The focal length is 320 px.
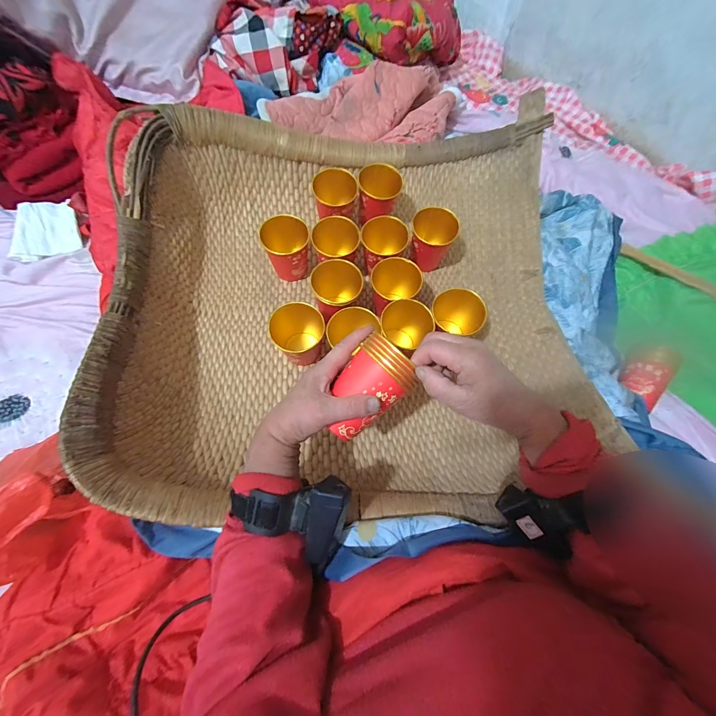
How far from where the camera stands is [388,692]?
211 millimetres

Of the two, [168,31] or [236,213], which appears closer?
[236,213]

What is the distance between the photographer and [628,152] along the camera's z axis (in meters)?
0.864

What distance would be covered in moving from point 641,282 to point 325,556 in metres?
0.818

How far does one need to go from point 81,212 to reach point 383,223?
0.671m

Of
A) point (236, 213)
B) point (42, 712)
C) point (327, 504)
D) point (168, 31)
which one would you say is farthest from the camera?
point (168, 31)

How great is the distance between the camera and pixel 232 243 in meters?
0.546

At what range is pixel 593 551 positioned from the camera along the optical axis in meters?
0.280

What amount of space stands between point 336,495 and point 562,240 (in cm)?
75.0

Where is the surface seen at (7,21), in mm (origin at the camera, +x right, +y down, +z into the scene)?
(-693, -665, 633)

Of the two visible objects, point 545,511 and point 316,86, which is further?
point 316,86

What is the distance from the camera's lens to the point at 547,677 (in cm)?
20.0

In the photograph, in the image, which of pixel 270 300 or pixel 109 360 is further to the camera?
pixel 270 300

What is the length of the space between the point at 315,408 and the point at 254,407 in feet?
0.655

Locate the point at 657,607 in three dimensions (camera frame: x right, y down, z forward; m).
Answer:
(0.232, 0.194, 0.249)

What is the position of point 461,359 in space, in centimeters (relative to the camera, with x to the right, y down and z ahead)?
(8.9, 0.1, 27.8)

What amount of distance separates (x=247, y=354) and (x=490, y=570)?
401 millimetres

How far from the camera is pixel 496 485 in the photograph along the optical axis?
402 millimetres

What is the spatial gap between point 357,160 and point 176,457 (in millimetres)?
552

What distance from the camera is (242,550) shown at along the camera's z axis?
26.5cm

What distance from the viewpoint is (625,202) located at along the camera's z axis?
800 mm

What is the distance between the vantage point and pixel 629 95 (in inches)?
34.05

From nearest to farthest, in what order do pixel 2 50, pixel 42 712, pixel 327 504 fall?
pixel 327 504 → pixel 42 712 → pixel 2 50
